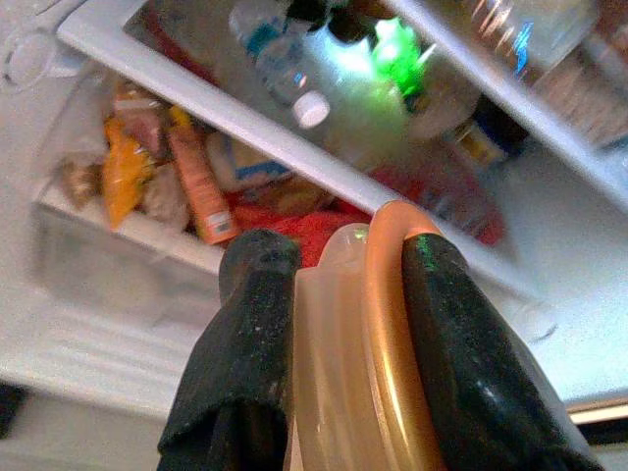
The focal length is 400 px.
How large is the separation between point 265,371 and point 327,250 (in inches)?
2.26

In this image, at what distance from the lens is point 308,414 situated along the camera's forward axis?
7.8 centimetres

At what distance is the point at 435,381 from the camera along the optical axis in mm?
64

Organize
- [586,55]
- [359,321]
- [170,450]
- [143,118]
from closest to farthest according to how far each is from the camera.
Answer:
[170,450] < [359,321] < [586,55] < [143,118]

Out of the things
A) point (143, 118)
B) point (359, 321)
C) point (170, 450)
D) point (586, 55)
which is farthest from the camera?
point (143, 118)

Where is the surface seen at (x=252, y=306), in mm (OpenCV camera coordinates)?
(-11, 13, 68)

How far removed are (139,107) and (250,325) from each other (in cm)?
39.0

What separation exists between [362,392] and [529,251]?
513 millimetres

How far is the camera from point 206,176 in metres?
0.423

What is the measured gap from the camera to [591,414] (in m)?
0.409

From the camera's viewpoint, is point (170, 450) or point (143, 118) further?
point (143, 118)

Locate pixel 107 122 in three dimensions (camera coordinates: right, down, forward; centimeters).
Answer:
(-20.9, -11.1, 39.5)

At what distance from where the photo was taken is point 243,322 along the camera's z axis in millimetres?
65

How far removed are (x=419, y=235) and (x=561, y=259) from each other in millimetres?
469

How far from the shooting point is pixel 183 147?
1.346ft

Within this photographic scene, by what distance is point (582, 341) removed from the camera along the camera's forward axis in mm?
435

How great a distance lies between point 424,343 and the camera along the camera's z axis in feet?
0.225

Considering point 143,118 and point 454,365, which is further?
point 143,118

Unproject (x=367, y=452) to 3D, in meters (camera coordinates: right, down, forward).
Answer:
(0.008, 0.037, 0.067)

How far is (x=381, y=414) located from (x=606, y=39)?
0.330 metres

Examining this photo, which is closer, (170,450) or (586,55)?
(170,450)

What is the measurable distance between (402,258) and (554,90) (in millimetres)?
290

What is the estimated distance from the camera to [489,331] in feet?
0.208
